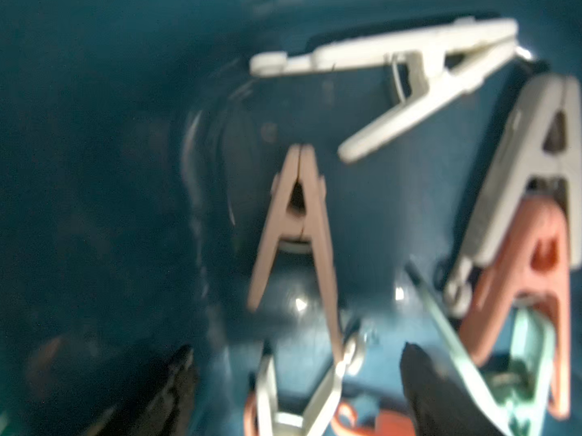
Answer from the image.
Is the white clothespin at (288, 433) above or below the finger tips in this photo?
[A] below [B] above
A
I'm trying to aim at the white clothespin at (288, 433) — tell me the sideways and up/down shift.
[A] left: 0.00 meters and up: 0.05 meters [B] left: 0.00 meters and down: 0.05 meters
B
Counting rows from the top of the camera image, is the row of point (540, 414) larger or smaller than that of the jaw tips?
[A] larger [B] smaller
A
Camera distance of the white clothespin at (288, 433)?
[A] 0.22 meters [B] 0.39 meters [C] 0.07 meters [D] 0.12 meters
D
